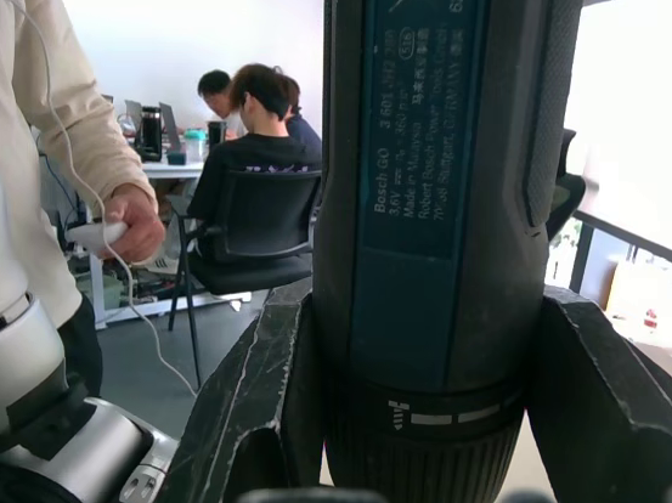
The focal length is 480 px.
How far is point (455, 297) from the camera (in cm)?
6.6
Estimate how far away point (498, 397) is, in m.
0.076
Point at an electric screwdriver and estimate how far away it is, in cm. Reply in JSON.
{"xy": [451, 40], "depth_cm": 5.8}
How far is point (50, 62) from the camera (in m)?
0.687
